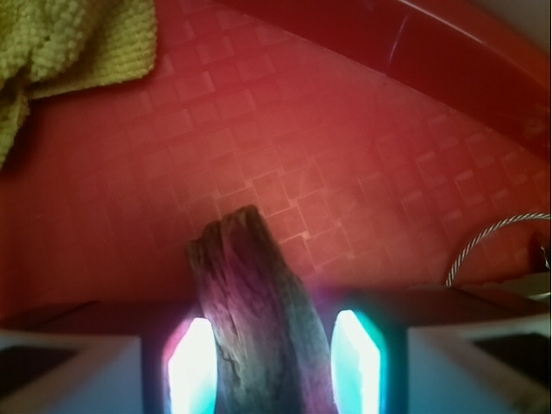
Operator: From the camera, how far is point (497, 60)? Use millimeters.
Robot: 67 millimeters.
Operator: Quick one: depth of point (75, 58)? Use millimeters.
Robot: 63 millimeters.
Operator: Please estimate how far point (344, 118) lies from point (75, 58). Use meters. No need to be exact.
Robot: 0.07 meters.
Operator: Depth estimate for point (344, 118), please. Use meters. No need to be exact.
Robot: 0.08 meters.
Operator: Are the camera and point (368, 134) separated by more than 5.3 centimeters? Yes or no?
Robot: Yes.
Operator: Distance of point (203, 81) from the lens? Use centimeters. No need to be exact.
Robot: 8 centimeters.
